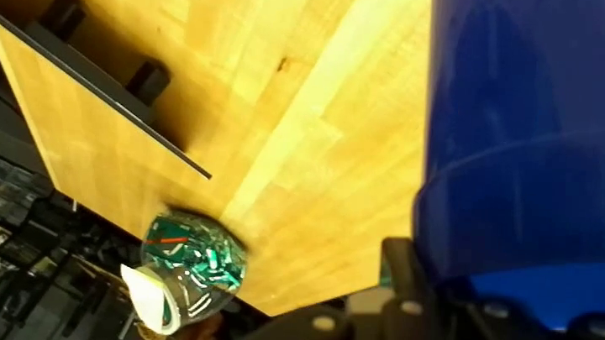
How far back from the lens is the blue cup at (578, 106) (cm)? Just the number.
12.6
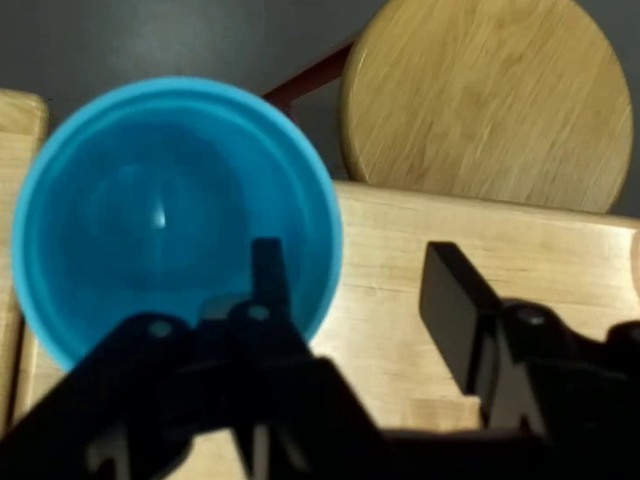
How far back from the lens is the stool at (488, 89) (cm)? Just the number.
69.3
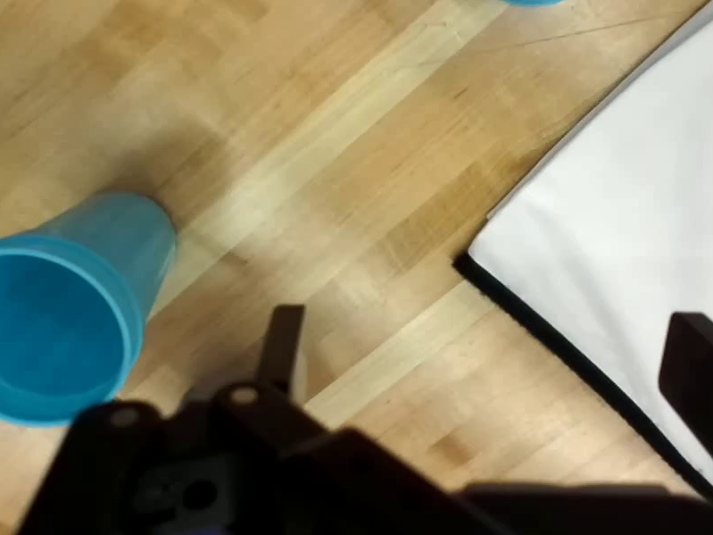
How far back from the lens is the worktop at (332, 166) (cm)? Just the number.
36.1
